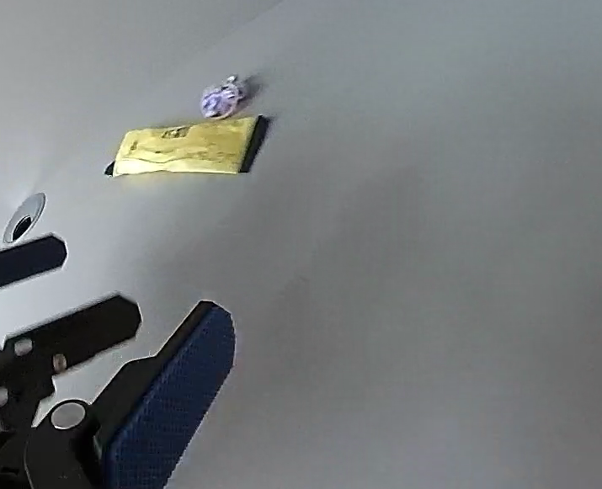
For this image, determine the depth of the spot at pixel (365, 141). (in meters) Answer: Its depth is about 0.300 meters.
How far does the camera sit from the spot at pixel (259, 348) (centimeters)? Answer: It's roughly 24.7 centimeters from the lens.
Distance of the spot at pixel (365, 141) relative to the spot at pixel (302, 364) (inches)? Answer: I get 5.5 inches.
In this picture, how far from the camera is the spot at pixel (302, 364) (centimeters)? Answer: The spot at pixel (302, 364) sits about 23.1 centimeters away.
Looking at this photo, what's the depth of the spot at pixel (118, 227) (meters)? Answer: 0.375 meters.
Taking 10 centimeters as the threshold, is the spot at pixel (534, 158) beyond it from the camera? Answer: Yes
